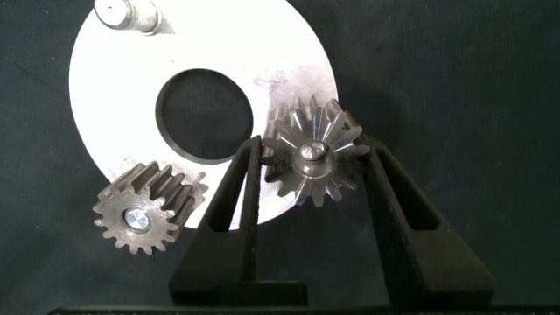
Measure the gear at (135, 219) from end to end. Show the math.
Physical span ~ 4.7 cm
Edges: (116, 247), (171, 168)
Span in the image = sqrt((171 - 116)**2 + (247 - 168)**2) = 96 px
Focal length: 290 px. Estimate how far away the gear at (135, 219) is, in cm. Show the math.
Depth = focal length * physical span / span in the image = 290 * 4.7 / 96 = 14.2 cm
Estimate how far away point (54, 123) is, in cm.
15.6
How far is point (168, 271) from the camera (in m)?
0.194
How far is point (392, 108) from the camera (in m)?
0.148
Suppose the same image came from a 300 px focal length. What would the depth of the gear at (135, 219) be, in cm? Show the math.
Depth = focal length * physical span / span in the image = 300 * 4.7 / 96 = 14.7 cm
